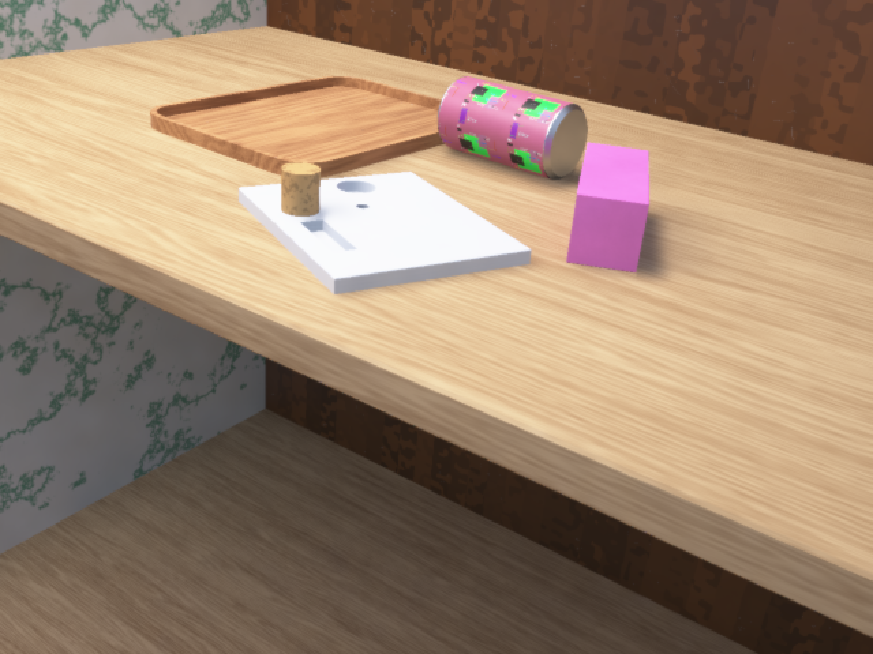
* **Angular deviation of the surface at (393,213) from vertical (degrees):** 90
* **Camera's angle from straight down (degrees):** 63
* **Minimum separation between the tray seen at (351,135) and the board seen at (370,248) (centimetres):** 3.4
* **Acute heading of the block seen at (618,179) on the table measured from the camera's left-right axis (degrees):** 79
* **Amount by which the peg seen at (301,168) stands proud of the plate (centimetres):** 3.1
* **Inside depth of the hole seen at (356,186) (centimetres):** 0.9
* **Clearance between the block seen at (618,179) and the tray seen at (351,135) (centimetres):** 17.1
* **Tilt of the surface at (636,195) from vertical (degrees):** 89
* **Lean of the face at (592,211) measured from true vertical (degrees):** 0
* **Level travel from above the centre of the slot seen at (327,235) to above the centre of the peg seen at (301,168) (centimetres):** 5.0
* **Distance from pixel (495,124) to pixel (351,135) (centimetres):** 14.8
